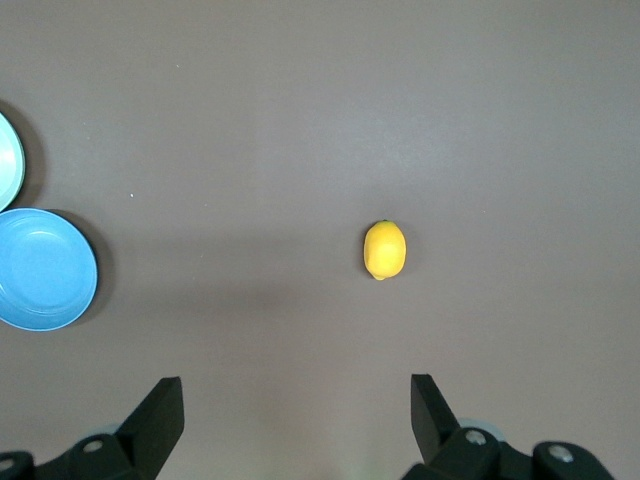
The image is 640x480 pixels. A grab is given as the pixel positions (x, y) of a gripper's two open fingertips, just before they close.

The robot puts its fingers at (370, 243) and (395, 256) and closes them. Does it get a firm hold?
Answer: No

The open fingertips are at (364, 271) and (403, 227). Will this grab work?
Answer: Yes

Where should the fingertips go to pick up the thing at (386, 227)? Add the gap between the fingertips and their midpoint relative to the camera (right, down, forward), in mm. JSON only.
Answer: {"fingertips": [[358, 250], [409, 250]], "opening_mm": 80, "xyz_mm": [94, 13, 595]}

